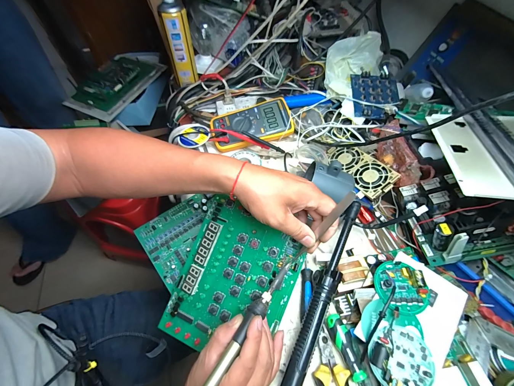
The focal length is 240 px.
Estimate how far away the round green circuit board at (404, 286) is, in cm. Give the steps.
Edge pixels: (374, 288), (428, 288)
Real size ≈ 7.6 cm
Size in the image = 428 - 374 = 54 px
Depth = focal length × real size / size in the image = 240 × 7.6 / 54 = 33.8 cm
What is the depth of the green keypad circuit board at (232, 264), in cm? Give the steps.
Edge pixels: (250, 214), (194, 349)
Real size ≈ 20.9 cm
Size in the image = √((250 - 194)² + (349 - 214)²) = 146 px
Depth = focal length × real size / size in the image = 240 × 20.9 / 146 = 34.4 cm
